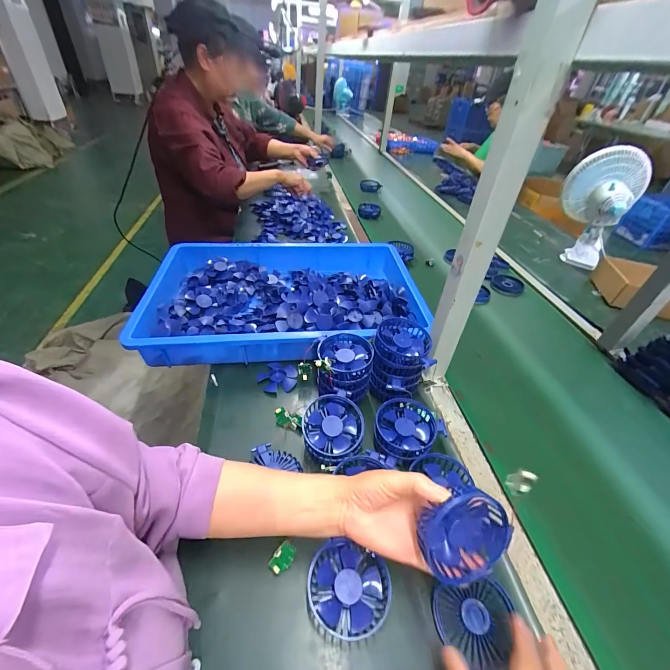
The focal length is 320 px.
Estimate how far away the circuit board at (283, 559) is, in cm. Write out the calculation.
Edge pixels: (292, 544), (272, 572)
Real size ≈ 4.1 cm
Apparent size = √((292 - 272)² + (572 - 544)²) = 34 px
Depth = focal length × real size / apparent size = 320 × 4.1 / 34 = 38.6 cm
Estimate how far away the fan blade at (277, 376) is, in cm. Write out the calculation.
Edge pixels: (257, 377), (297, 377)
Real size ≈ 7.6 cm
Apparent size = 297 - 257 = 40 px
Depth = focal length × real size / apparent size = 320 × 7.6 / 40 = 60.8 cm
